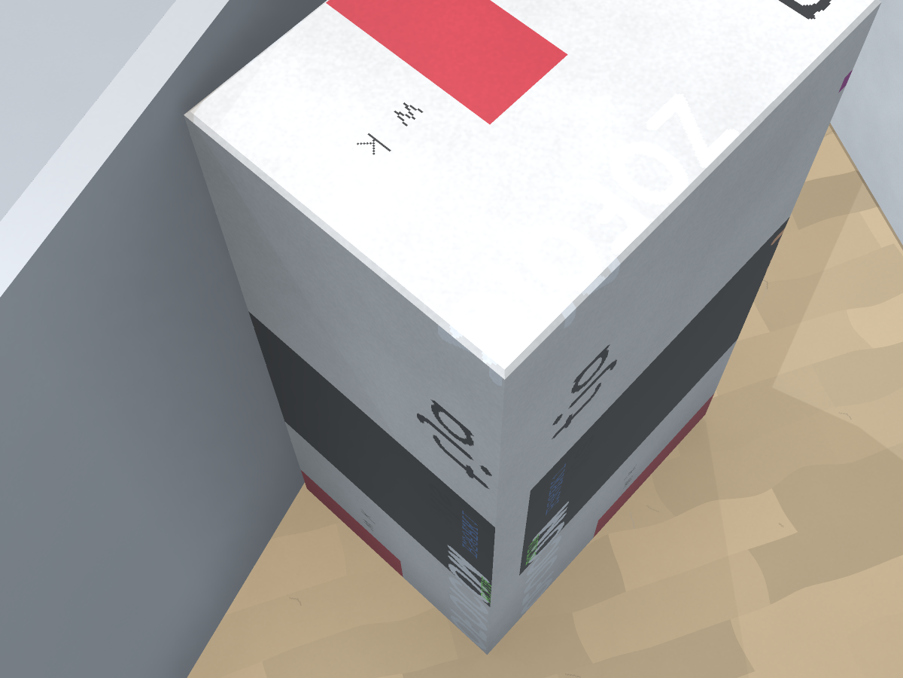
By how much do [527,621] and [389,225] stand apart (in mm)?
167

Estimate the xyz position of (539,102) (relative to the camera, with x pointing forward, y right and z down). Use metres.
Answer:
(0.188, 0.013, -0.035)

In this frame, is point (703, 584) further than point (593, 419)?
Yes

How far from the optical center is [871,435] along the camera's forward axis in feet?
1.113

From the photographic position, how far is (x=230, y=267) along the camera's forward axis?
232 millimetres

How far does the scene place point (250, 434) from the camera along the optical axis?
0.280 m

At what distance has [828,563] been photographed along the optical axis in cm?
32.3

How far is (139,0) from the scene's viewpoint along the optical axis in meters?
0.407

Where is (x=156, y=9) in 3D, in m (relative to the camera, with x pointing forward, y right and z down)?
(0.405, -0.095, -0.106)

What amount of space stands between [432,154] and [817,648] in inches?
7.55

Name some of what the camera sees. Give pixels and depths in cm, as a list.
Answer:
- box (510, 254): 17.6 cm

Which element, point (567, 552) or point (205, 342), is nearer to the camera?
point (205, 342)

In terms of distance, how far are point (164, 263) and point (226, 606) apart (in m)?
0.137

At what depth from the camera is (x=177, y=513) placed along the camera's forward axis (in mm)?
259

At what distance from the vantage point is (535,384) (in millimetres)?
182

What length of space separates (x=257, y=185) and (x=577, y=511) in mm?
126

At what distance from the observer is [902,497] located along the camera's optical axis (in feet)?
1.087

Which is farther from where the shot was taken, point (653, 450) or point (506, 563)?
point (653, 450)
